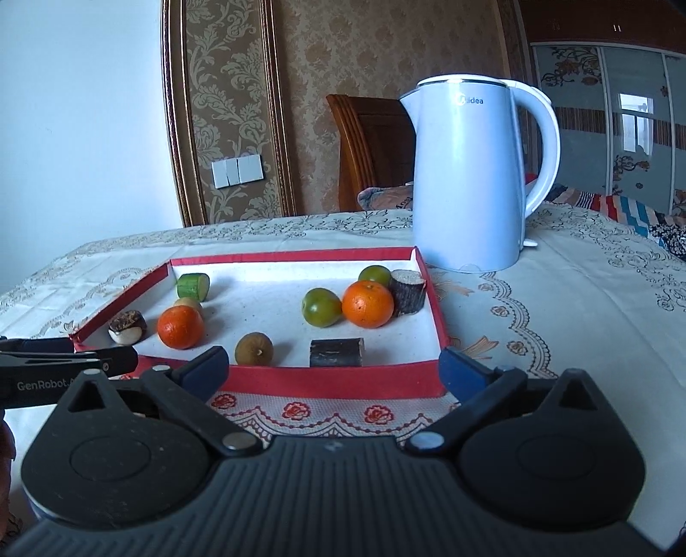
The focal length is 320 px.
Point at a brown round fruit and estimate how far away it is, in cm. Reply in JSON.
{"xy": [253, 348], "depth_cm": 21.8}
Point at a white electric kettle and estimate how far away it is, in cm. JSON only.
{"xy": [472, 204], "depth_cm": 33.2}
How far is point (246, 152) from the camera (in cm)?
100.3
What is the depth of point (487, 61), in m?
1.793
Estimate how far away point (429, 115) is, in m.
0.329
